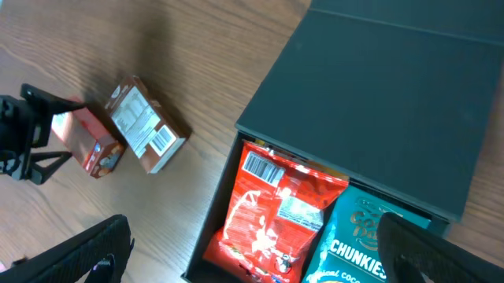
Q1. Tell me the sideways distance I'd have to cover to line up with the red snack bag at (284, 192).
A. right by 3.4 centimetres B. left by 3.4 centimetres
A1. A.

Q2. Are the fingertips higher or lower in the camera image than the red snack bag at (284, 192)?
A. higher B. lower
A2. B.

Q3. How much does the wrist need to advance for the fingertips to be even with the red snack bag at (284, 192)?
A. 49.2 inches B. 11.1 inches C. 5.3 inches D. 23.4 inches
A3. C.

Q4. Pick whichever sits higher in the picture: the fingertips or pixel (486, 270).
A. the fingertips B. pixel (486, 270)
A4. A.

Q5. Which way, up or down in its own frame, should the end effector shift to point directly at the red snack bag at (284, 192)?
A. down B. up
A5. A.

